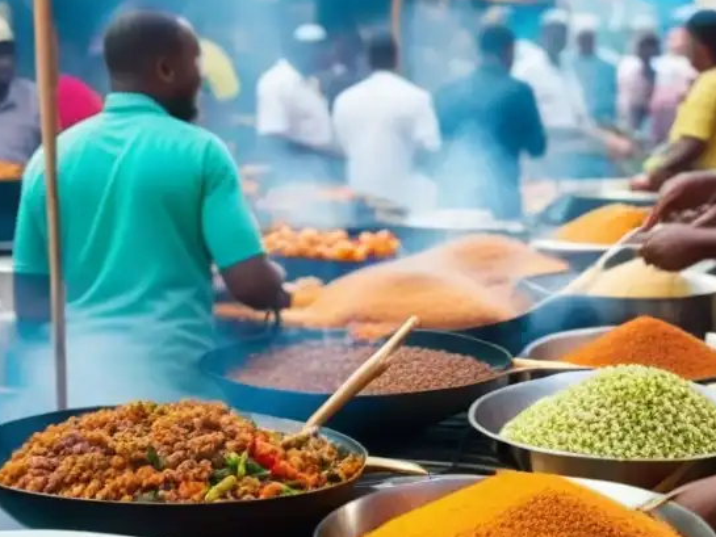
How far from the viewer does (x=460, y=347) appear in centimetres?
291

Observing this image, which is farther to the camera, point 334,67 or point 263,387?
point 334,67

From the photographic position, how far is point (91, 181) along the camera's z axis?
3.33 meters

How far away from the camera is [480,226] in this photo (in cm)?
509

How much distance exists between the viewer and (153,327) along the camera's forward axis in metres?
3.36

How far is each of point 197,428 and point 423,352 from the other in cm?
90

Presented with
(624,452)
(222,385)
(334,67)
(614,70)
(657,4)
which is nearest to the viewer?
(624,452)

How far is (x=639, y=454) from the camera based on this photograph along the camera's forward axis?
6.91ft

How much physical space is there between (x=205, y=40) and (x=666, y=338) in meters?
9.66

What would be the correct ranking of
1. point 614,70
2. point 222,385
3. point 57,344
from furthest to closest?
point 614,70
point 57,344
point 222,385

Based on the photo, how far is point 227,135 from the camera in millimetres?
10967

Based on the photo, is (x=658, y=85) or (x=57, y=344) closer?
(x=57, y=344)

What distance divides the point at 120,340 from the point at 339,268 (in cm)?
123

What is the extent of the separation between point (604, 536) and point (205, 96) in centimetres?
974

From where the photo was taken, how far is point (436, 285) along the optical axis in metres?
3.34

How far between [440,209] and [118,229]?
3207mm

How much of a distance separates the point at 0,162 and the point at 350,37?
5678 mm

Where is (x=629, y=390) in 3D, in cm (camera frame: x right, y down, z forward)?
(49, 22, 227)

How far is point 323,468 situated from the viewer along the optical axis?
6.62 ft

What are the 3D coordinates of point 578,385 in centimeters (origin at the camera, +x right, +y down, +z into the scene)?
(42, 22, 239)

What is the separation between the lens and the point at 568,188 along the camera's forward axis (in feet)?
25.8

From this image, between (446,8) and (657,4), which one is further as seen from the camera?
(657,4)

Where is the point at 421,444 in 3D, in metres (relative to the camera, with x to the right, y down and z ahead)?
(0.13, 0.37, 2.69)
